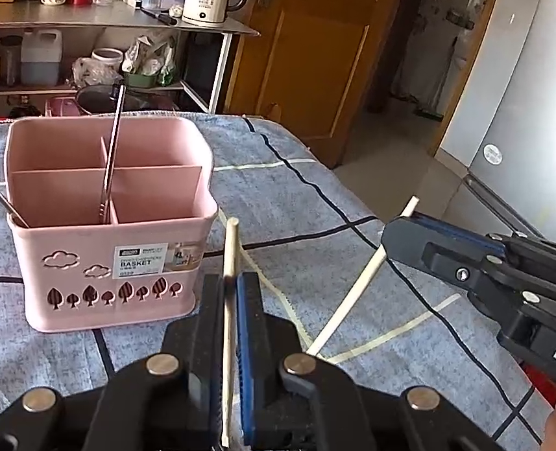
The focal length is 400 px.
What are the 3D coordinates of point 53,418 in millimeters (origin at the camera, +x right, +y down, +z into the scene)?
(-40, 38, 60)

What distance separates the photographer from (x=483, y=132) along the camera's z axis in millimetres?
2574

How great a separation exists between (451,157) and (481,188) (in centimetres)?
202.1

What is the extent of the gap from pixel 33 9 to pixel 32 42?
0.182 meters

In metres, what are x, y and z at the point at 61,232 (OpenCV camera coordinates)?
(-0.134, 0.007, 0.224)

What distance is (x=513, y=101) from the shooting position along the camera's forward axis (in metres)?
0.873

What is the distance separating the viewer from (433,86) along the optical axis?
3743 mm

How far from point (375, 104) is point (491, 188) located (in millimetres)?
2509

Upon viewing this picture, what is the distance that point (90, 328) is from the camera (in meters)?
0.290

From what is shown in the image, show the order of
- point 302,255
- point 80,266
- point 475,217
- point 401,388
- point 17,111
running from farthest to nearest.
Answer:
point 17,111 > point 475,217 > point 302,255 > point 401,388 > point 80,266

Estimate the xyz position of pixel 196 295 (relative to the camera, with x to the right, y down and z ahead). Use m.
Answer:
(-0.074, 0.065, 0.360)

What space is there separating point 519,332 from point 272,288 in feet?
0.954

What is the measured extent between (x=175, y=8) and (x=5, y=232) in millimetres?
1145

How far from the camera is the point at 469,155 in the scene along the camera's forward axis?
2721 millimetres

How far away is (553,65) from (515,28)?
1923 millimetres

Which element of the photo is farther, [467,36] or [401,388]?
[467,36]

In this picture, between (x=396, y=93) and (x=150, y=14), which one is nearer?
(x=150, y=14)

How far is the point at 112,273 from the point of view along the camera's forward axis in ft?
0.885

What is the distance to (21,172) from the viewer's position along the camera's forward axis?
0.229 metres

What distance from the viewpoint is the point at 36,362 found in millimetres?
245

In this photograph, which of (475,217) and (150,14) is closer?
(475,217)

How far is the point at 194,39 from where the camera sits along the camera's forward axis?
1.559m

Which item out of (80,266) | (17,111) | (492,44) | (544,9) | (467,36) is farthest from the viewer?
(467,36)
